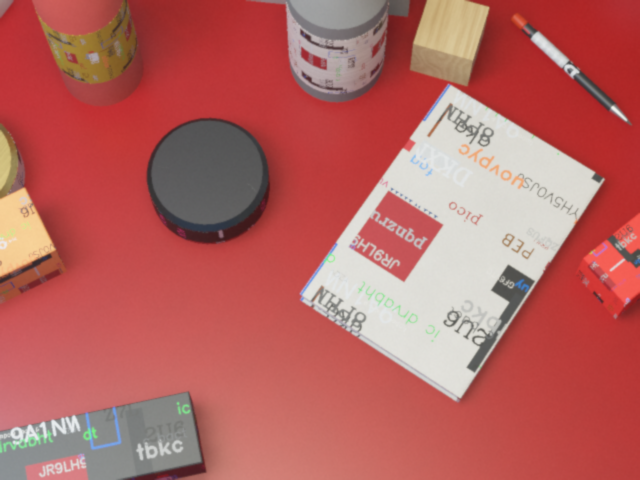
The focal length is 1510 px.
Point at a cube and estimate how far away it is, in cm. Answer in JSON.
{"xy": [449, 39], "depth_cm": 106.5}
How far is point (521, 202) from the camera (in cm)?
105.6
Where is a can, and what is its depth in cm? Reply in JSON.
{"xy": [208, 180], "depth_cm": 104.0}
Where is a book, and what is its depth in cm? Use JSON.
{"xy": [452, 242], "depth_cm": 104.7}
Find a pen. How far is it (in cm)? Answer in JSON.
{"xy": [568, 66], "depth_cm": 109.7}
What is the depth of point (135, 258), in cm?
105.9
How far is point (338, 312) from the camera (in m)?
1.031
